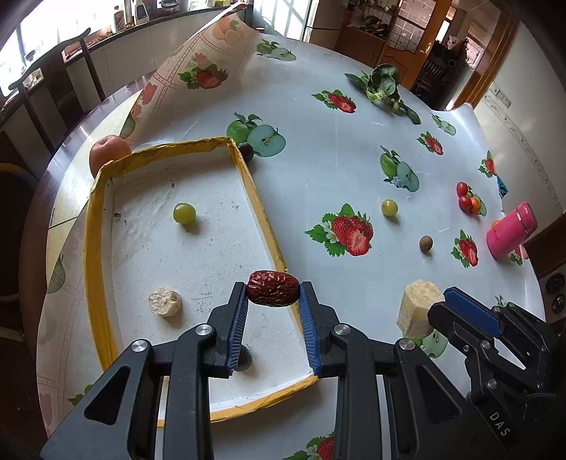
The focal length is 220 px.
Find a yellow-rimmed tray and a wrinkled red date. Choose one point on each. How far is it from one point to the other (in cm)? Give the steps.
Yellow-rimmed tray: at (136, 249), depth ~ 21.7 cm
Wrinkled red date: at (270, 288), depth ~ 11.3 cm
Difference across the image ~ 15.5 cm
Depth difference = 21.7 - 11.3 = 10.4 cm
Distance = sqrt(difference across the image**2 + depth difference**2) = sqrt(15.5**2 + 10.4**2) = 18.7 cm
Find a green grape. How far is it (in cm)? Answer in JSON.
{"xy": [183, 213], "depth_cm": 22.6}
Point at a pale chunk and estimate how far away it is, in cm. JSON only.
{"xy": [419, 296], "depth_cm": 12.5}
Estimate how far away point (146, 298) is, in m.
0.196
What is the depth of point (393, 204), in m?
0.273
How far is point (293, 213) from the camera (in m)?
0.268
